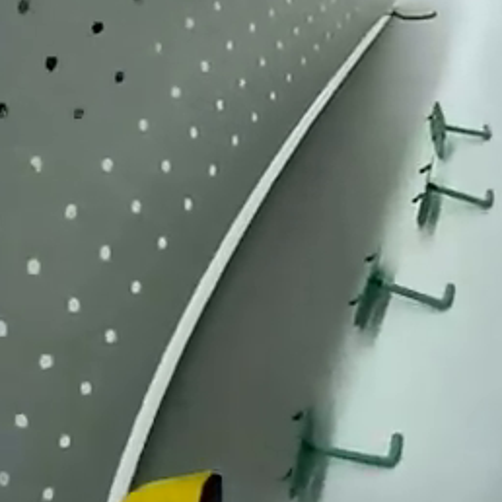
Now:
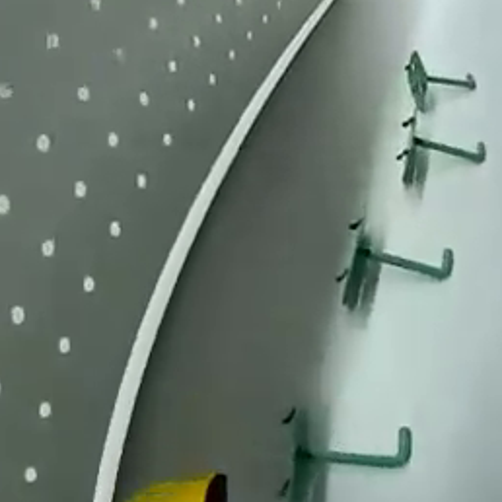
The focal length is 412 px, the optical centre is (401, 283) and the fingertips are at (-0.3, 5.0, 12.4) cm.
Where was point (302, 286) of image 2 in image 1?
[318, 308]
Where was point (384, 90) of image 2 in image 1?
[408, 135]
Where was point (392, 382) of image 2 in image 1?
[394, 397]
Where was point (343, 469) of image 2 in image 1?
[341, 464]
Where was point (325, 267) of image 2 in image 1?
[340, 292]
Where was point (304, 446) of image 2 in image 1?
[308, 440]
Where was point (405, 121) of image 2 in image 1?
[422, 168]
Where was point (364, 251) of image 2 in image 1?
[377, 281]
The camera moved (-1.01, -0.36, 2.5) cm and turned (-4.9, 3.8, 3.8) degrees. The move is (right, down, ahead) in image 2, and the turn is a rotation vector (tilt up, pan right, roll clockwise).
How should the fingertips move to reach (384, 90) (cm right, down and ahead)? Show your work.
Match in image 1: (408, 135)
Lens distortion: too large to triangulate
Depth by eye ~ 24.6 cm
Right of the camera ~ -1.1 cm
Down from the camera ~ -12.5 cm
From the fingertips = (right, down, depth) - fingertips = (-1.1, -12.5, 24.6) - (-0.3, 5.0, 12.4) = (-0.8, -17.5, 12.2) cm
Is that point where the fingertips would close? no
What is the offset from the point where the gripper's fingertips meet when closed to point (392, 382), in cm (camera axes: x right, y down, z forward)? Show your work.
Match in image 1: (394, 397)
Lens distortion: small
Corrected for the turn = (394, 397) rotated by (4.9, -3.8, -3.8) degrees = (373, 361)
Disparity in y = 361 - 382 = -21 px
Pixels from centre = 361 - 283 = 78 px
Depth = (focal length * move down - pixels from centre * move ahead) / disparity = (412 * (-0.36) - 78 * 2.5) / (-21) = (-148.32 - 195) / (-21) = -343.32 / (-21) = 16.3 cm
Right of the camera = (x - centre x) * depth / focal length = (392 - 401) * 16.3 / 412 = -0.4 cm
Down from the camera = (y - centre y) * depth / focal length = (382 - 283) * 16.3 / 412 = 3.9 cm
From the fingertips = (right, down, depth) - fingertips = (-0.4, 3.9, 16.3) - (-0.3, 5.0, 12.4) = (-0.1, -1.1, 3.9) cm
Is that point where the fingertips would close? no
